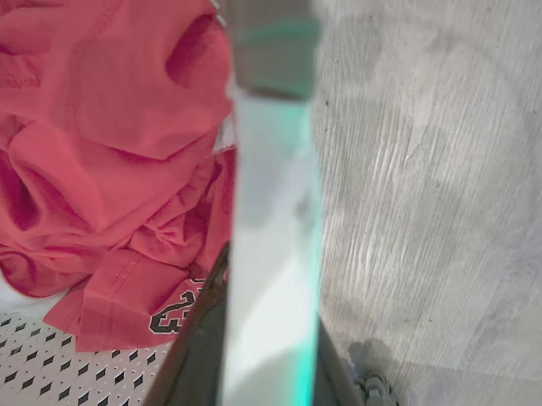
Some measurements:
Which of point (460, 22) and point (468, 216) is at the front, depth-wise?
Point (460, 22).
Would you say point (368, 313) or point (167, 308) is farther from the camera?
Point (368, 313).
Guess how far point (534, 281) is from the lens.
0.32 m.
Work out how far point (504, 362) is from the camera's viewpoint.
0.35 m.
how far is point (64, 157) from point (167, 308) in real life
0.11 m.
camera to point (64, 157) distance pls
0.13 m.
